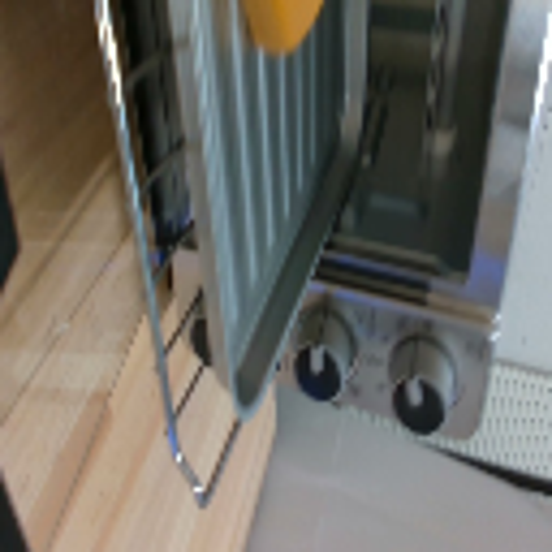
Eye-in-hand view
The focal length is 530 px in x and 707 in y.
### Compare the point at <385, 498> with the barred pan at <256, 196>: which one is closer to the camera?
the barred pan at <256, 196>

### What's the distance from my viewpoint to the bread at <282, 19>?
20.6 cm

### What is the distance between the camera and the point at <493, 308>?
30.4 cm

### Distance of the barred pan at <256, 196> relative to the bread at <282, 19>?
6.3 cm

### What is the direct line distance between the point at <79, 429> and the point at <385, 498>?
51.5 cm

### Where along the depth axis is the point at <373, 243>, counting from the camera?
33.3 cm

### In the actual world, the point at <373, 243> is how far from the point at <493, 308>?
7.5 cm

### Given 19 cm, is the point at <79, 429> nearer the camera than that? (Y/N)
N

